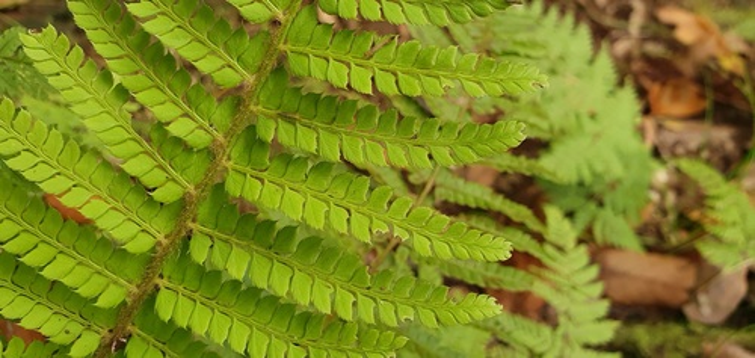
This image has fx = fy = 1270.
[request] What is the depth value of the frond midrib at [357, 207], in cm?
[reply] 38.9 cm
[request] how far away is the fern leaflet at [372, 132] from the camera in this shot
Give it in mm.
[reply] 388 mm
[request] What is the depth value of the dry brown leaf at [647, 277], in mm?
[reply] 815 mm
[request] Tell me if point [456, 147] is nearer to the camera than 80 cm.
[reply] Yes
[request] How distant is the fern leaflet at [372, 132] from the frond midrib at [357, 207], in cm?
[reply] 2.4 cm
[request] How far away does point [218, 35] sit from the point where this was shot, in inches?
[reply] 14.9 in
